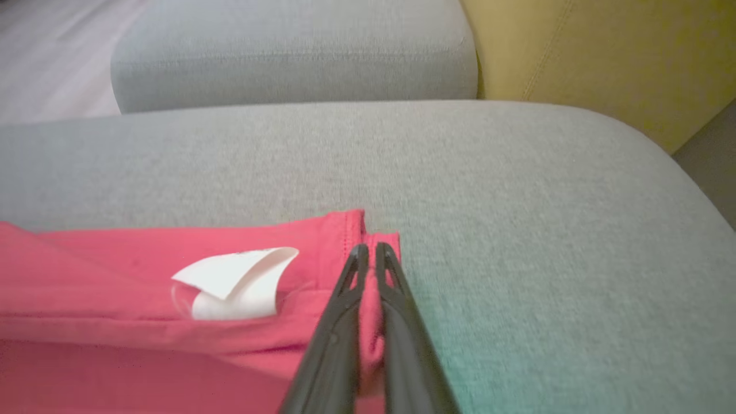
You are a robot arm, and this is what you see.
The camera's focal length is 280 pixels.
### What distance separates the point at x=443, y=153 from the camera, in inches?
Its depth is about 8.3in.

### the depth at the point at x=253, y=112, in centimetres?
Close to 24.5cm.

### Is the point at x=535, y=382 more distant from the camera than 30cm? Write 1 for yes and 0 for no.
0

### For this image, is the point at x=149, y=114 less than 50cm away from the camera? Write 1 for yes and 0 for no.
1

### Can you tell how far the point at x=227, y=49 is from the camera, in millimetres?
Depth: 369mm.

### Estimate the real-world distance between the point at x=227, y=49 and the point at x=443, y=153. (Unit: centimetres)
Roughly 34.2cm in a straight line.

